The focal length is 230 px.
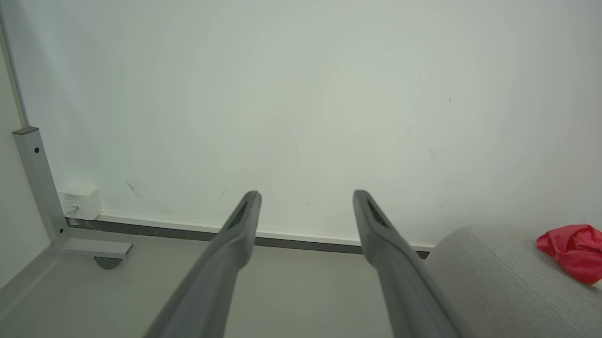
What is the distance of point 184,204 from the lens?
28.25 inches

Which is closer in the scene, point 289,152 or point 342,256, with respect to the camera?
point 289,152

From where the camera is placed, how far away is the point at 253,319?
0.586 m

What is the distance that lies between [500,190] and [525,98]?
324 millimetres

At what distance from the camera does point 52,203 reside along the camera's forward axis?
20.54 inches

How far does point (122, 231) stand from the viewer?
72.4 centimetres

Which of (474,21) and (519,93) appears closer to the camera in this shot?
(474,21)

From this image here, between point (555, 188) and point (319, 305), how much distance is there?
0.983 metres

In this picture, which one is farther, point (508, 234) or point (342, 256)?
point (342, 256)

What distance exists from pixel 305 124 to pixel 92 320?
2.314 ft

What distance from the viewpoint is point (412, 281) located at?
6.5 cm

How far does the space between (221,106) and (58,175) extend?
1.771 feet

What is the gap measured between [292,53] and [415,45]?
1.030 feet

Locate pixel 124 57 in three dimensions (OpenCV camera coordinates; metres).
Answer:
(-0.422, -0.292, 0.526)

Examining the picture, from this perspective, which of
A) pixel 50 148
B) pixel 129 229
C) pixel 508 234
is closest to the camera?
pixel 508 234

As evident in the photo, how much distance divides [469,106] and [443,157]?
16.4cm

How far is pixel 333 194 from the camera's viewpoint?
750 millimetres

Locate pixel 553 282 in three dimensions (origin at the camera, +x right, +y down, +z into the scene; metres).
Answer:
(0.472, 0.194, 0.398)

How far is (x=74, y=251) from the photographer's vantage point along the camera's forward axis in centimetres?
56.8

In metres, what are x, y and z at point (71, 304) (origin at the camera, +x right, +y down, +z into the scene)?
(-0.555, 0.304, 0.513)

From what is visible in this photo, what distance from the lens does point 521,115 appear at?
0.677m

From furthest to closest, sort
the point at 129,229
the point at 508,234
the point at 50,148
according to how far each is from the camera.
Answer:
1. the point at 129,229
2. the point at 50,148
3. the point at 508,234

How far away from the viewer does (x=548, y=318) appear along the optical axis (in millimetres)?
358
